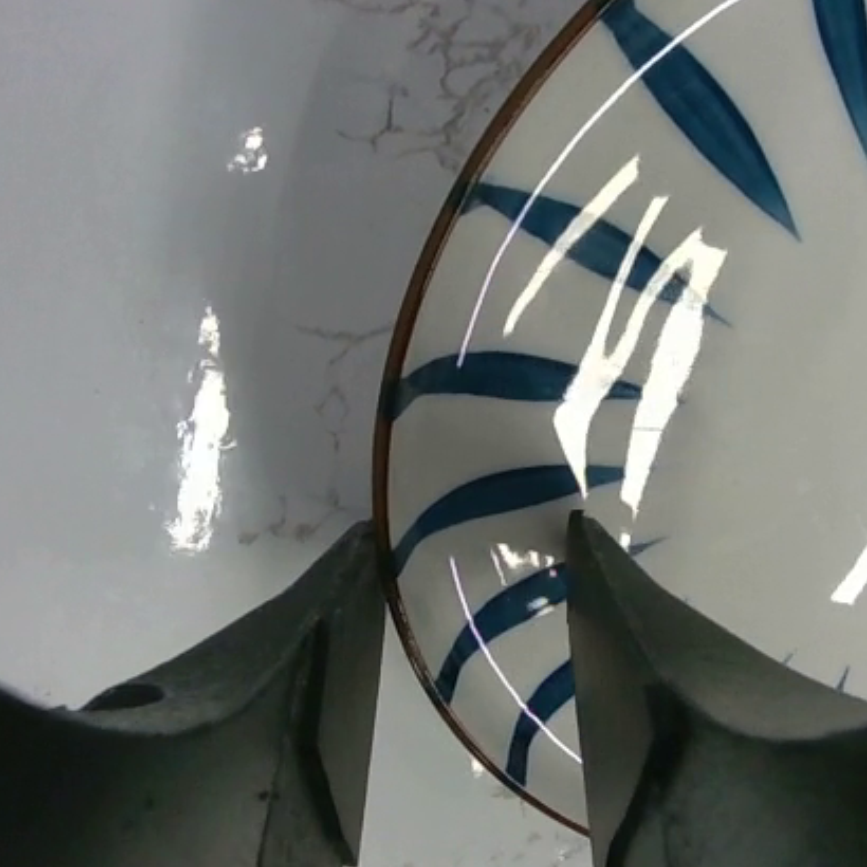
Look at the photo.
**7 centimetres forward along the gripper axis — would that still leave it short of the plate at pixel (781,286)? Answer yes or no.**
No.

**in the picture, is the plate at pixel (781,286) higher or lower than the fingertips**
Higher.

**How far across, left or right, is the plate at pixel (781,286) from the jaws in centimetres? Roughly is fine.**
5 centimetres right.

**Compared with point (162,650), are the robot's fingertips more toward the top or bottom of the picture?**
Top.

